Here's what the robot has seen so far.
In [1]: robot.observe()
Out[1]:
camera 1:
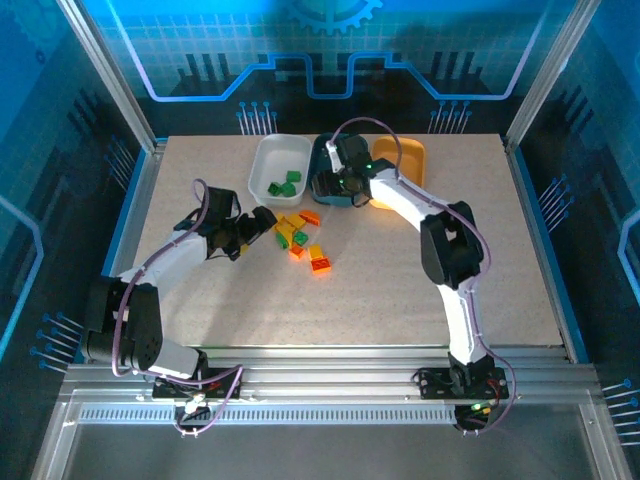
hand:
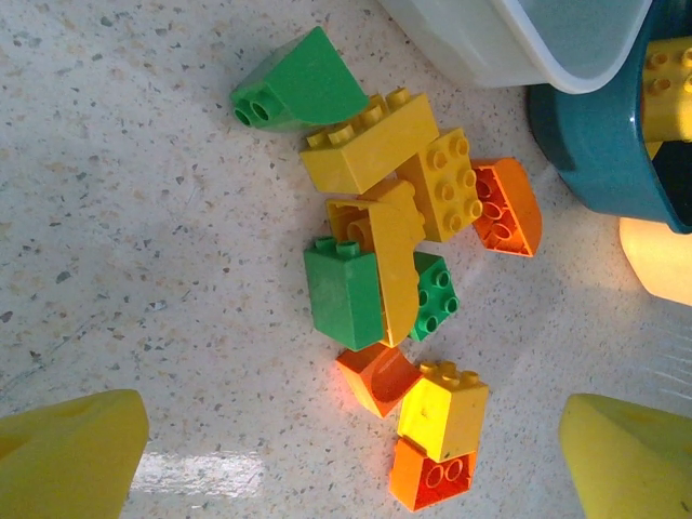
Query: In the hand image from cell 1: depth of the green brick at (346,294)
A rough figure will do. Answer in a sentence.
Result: In camera coordinates, the green brick at (346,294) has a depth of 6 inches.
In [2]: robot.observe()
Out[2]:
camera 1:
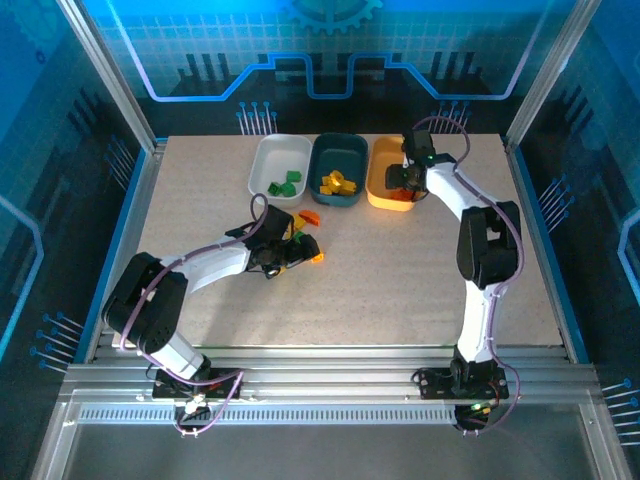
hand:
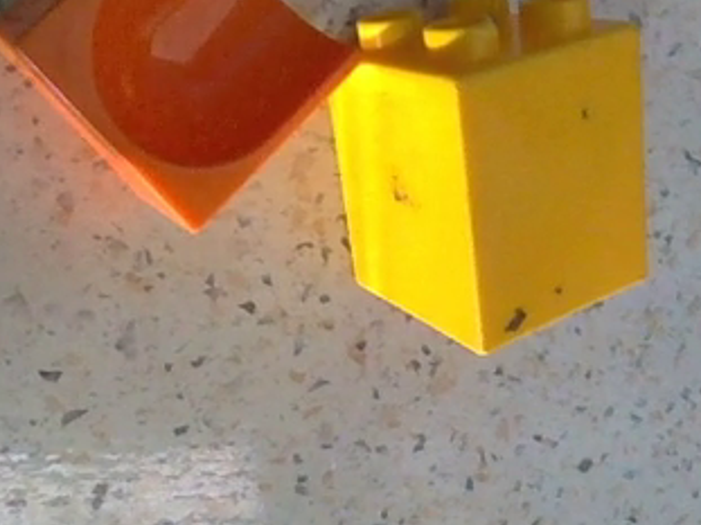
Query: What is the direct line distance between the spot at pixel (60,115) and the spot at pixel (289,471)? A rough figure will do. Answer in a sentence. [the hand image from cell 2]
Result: The 3D distance between the spot at pixel (60,115) and the spot at pixel (289,471) comes to 3 inches.
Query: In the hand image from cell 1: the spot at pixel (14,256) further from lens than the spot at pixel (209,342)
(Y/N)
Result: N
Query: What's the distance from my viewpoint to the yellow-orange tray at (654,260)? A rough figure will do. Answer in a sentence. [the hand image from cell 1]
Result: From where the picture was taken, the yellow-orange tray at (654,260) is about 13 inches away.
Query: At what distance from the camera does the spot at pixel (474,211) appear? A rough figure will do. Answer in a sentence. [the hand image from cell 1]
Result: Looking through the camera, the spot at pixel (474,211) is about 8 inches away.
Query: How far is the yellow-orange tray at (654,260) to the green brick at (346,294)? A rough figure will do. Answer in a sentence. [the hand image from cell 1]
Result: The vector from the yellow-orange tray at (654,260) to the green brick at (346,294) has a length of 12 inches.
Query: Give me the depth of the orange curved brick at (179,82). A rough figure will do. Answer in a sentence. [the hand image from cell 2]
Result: From where the picture was taken, the orange curved brick at (179,82) is about 4 inches away.
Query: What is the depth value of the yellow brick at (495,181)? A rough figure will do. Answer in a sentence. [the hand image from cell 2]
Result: The picture puts the yellow brick at (495,181) at a depth of 4 inches.
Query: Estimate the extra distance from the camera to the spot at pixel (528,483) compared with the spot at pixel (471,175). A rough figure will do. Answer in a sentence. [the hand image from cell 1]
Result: Taking the spot at pixel (471,175) as the reference, the spot at pixel (528,483) is farther away by 5 inches.
